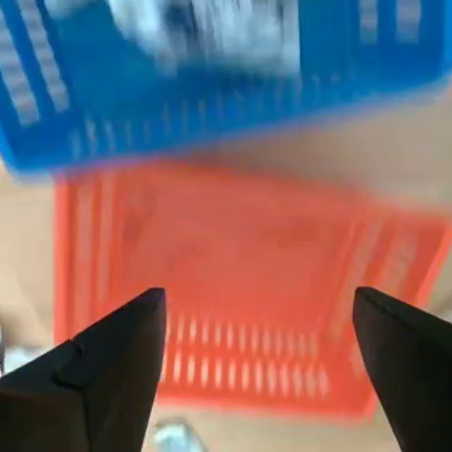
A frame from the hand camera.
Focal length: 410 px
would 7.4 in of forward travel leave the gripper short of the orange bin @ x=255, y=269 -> no
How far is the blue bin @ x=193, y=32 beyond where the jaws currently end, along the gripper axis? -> 8.0 cm.
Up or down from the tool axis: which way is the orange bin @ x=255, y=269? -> It's down.
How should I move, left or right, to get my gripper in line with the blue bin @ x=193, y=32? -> My answer: left.
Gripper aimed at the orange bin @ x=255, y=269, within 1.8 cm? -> no
